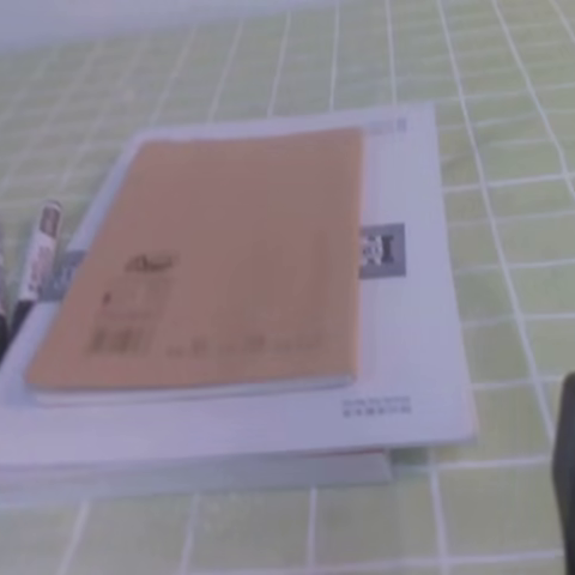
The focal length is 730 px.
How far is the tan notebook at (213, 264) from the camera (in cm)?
36.4
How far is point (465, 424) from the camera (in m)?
0.27
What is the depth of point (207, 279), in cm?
34.7
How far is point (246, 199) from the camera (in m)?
0.40
